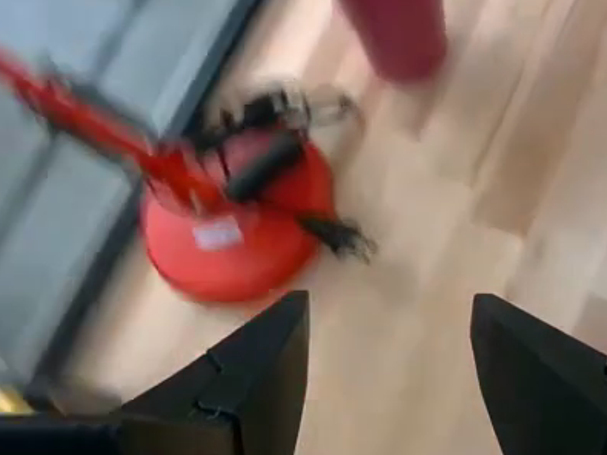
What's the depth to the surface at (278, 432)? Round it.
8 centimetres
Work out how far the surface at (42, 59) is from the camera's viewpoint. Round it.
192 centimetres
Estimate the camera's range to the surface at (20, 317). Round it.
157 centimetres
